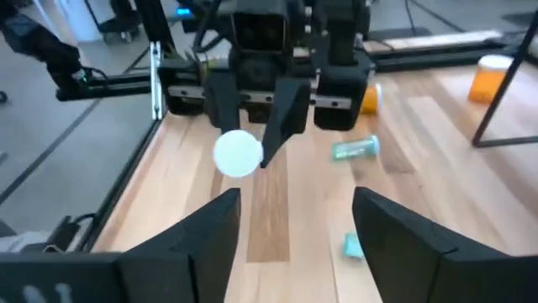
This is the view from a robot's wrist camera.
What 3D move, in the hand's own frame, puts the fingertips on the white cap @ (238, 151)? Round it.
3cm to the left, 0cm up, 5cm forward
